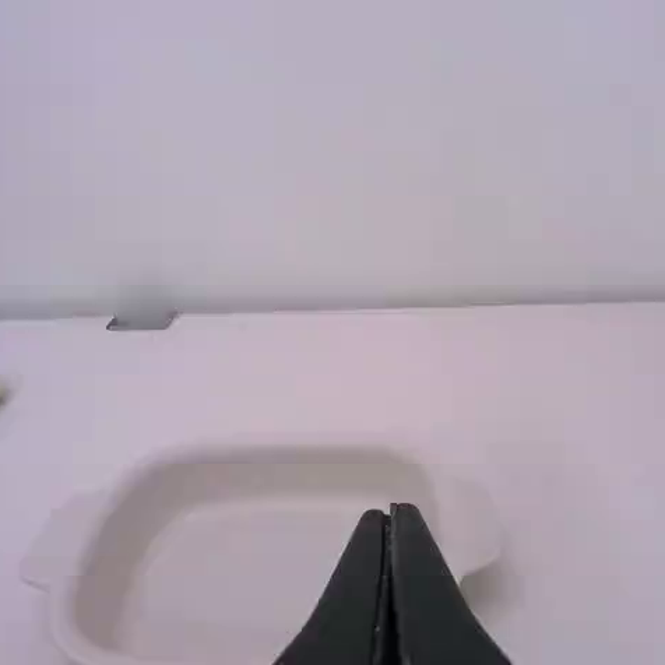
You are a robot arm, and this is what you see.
gripper pushed 300mm where it points... still short of the white dish at 204,563? Return a boolean.
false
what's the side-to-side gap from the fingers to the white dish at 204,563
Use mm.
left 106mm
